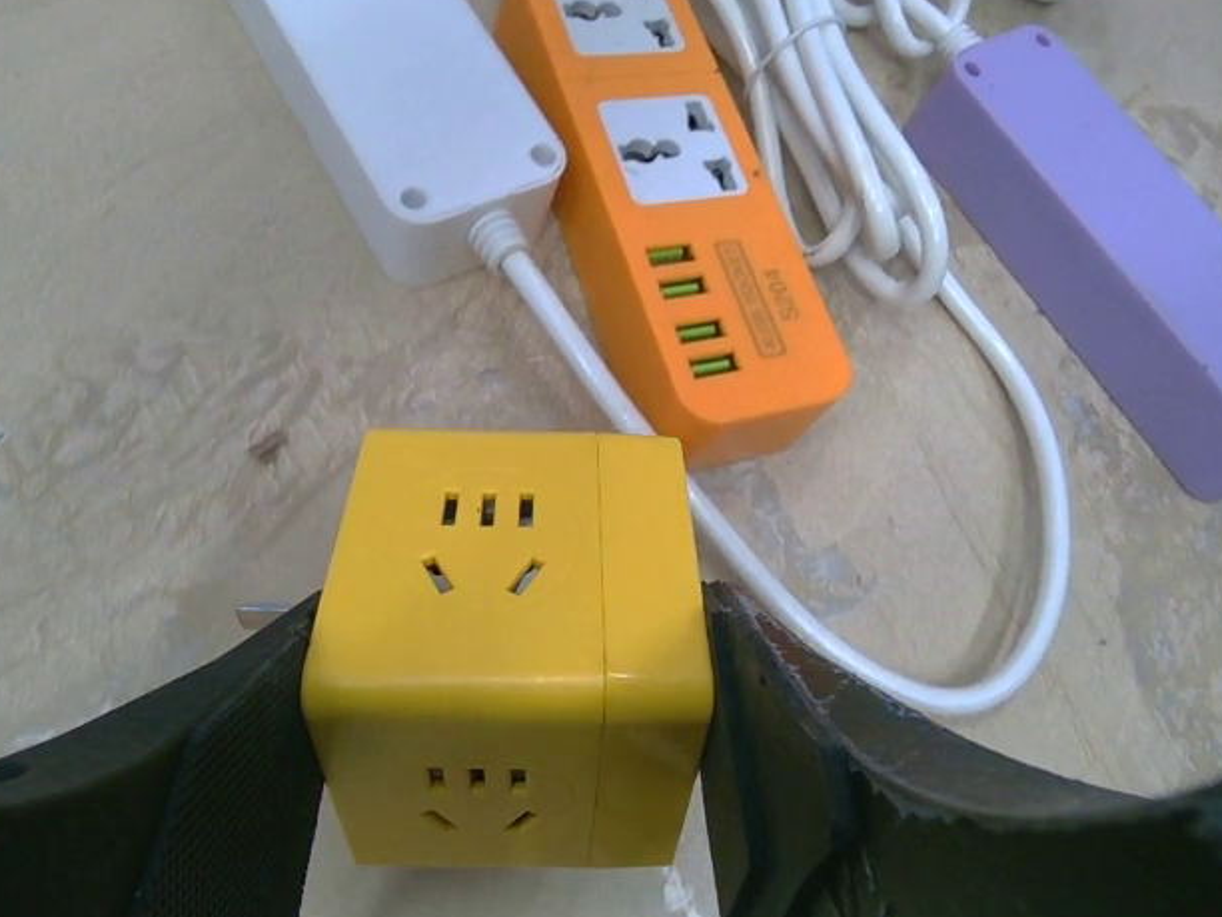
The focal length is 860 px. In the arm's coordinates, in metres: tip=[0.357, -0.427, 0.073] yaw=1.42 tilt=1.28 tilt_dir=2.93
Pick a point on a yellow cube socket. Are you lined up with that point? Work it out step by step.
Yellow cube socket: at (508, 666)
Going straight down, the gripper lands at: (530, 599)
Gap right in the image ≈ -0.006 m
Gap up in the image ≈ -0.016 m
Image right, in the arm's axes = (cos(yaw), sin(yaw)) = (cos(1.42), sin(1.42)) = (0.150, 0.989)
Image up, in the arm's axes = (-sin(yaw), cos(yaw)) = (-0.989, 0.150)
Move = gap right * image right + gap up * image up = -0.006 * (0.150, 0.989) + (-0.016) * (-0.989, 0.150) = (0.015, -0.008) m
Target = tip + move = (0.357, -0.427) + (0.015, -0.008) = (0.372, -0.435) m
Length of the move = sqrt(0.015^2 + (-0.008)^2) = 0.017 m
Lined up (within 0.02 m)? 0.017 < 0.02, so yes
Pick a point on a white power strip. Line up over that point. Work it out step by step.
White power strip: at (436, 146)
Going straight down, the gripper lands at: (530, 599)
Gap right in the image ≈ -0.023 m
Gap up in the image ≈ 0.116 m
Image right, in the arm's axes = (cos(yaw), sin(yaw)) = (cos(1.42), sin(1.42)) = (0.150, 0.989)
Image up, in the arm's axes = (-sin(yaw), cos(yaw)) = (-0.989, 0.150)
Move = gap right * image right + gap up * image up = -0.023 * (0.150, 0.989) + 0.116 * (-0.989, 0.150) = (-0.118, -0.005) m
Target = tip + move = (0.357, -0.427) + (-0.118, -0.005) = (0.239, -0.432) m
Length of the move = sqrt((-0.118)^2 + (-0.005)^2) = 0.118 m
Lined up to begin with (within 0.02 m)? 0.118 >= 0.02, so no
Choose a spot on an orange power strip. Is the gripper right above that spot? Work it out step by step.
Orange power strip: at (723, 352)
Going straight down, the gripper lands at: (530, 599)
Gap right in the image ≈ 0.049 m
Gap up in the image ≈ 0.070 m
Image right, in the arm's axes = (cos(yaw), sin(yaw)) = (cos(1.42), sin(1.42)) = (0.150, 0.989)
Image up, in the arm's axes = (-sin(yaw), cos(yaw)) = (-0.989, 0.150)
Move = gap right * image right + gap up * image up = 0.049 * (0.150, 0.989) + 0.070 * (-0.989, 0.150) = (-0.062, 0.059) m
Target = tip + move = (0.357, -0.427) + (-0.062, 0.059) = (0.295, -0.368) m
Length of the move = sqrt((-0.062)^2 + 0.059^2) = 0.086 m
Lined up (within 0.02 m)? 0.086 >= 0.02, so no
